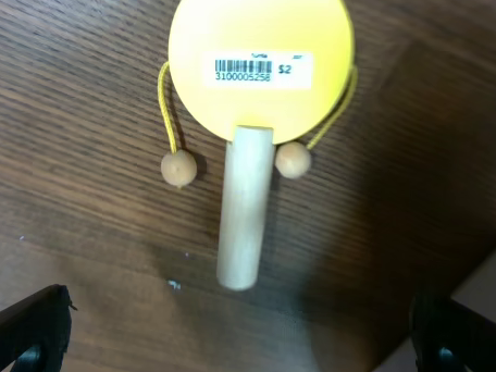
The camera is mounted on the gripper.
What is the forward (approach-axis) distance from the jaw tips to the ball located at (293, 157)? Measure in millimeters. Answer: 32 millimeters.
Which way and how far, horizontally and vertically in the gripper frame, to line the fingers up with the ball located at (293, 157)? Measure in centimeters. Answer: Right: 1.7 centimeters; up: 2.9 centimeters.
